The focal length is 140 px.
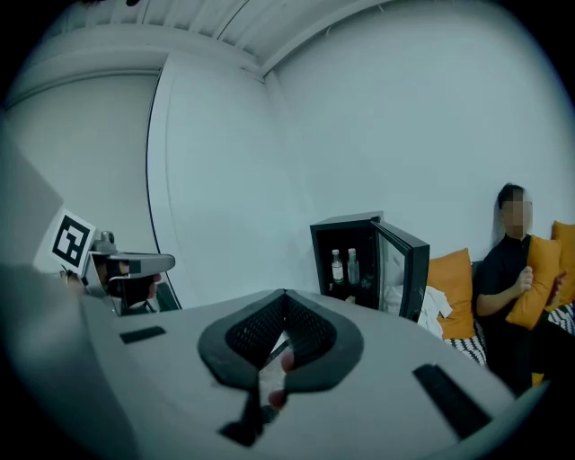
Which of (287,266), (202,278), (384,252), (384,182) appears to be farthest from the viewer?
(287,266)

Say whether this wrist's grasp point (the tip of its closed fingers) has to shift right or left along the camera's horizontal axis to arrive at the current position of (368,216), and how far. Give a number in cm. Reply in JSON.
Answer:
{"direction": "right", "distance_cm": 45.8}

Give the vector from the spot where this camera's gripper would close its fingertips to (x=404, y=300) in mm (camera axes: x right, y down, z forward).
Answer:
(262, 110, 111)

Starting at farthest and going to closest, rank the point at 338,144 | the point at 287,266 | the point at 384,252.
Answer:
the point at 287,266, the point at 338,144, the point at 384,252

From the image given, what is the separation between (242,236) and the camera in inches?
32.66

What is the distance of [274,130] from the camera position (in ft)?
3.76

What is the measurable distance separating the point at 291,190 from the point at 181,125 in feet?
3.09

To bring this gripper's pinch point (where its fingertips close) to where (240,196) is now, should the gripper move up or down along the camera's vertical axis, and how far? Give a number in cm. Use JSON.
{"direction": "up", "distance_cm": 24.3}

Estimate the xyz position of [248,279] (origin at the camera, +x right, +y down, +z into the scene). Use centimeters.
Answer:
(-25.0, 35.2, 82.6)

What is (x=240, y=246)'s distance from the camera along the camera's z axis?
2.673ft

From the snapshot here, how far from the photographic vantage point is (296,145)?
1.10 metres

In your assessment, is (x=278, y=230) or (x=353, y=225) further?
(x=278, y=230)

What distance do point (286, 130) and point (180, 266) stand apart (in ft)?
4.33

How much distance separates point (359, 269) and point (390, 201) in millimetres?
478

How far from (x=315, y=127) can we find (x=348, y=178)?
0.51 metres

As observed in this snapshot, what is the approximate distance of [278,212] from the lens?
1081 millimetres

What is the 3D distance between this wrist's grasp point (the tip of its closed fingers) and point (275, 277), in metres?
0.95

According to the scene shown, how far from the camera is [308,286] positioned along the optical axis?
1.25 meters

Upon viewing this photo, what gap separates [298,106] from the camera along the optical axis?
100.2cm

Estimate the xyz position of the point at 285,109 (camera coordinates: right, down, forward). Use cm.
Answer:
(-1.7, -111.0, 106.3)

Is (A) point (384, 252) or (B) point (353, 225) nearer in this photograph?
(A) point (384, 252)

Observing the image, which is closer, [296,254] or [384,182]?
[384,182]

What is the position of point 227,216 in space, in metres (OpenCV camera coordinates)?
(-0.354, -0.051, 0.773)

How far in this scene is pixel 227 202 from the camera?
77.9cm

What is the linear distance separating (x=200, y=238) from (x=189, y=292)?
28.7 centimetres

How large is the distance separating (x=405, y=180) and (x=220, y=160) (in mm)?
1162

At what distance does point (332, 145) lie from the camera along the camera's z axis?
91.4 cm
